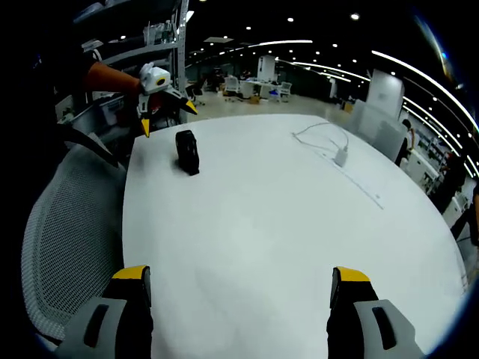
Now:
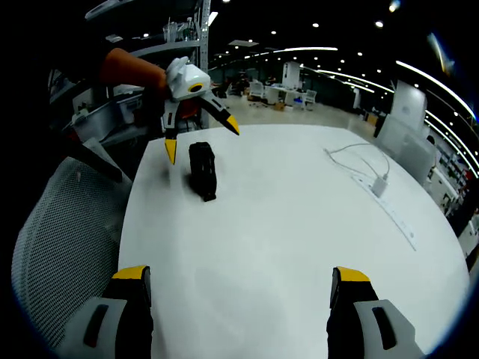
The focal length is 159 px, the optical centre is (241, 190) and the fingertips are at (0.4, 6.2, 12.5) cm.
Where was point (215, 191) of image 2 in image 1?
[198, 166]
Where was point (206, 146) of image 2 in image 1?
[190, 133]
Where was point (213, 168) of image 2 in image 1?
[196, 149]
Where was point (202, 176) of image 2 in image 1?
[188, 158]
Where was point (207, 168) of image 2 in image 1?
[191, 148]
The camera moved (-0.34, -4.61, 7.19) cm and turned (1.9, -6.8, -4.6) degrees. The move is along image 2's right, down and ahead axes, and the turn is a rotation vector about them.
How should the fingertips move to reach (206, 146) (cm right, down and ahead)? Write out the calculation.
Match in image 1: (190, 133)
Lens distortion: small
With the camera's turn undone = (190, 133) rotated by (-1.9, 6.8, 4.6) degrees = (215, 137)
Disparity in x = 215 - 206 = 9 px, too small to triangulate
Depth by eye ~ 29.2 cm
Right of the camera ~ -6.7 cm
Down from the camera ~ -8.3 cm
From the fingertips = (right, down, depth) - fingertips = (-6.7, -8.3, 29.2) - (0.4, 6.2, 12.5) = (-7.1, -14.5, 16.7) cm
If I closed now, would that point be between the fingertips? no
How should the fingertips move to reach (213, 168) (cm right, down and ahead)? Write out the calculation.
Match in image 1: (196, 149)
Lens distortion: too large to triangulate
Depth by eye ~ 29.5 cm
Right of the camera = (x - centre x) * depth / focal length = (213 - 241) * 29.5 / 159 = -5.2 cm
Down from the camera = (y - centre y) * depth / focal length = (168 - 190) * 29.5 / 159 = -4.1 cm
From the fingertips = (right, down, depth) - fingertips = (-5.2, -4.1, 29.5) - (0.4, 6.2, 12.5) = (-5.6, -10.3, 17.0) cm
If I closed now, would that point be between the fingertips? no
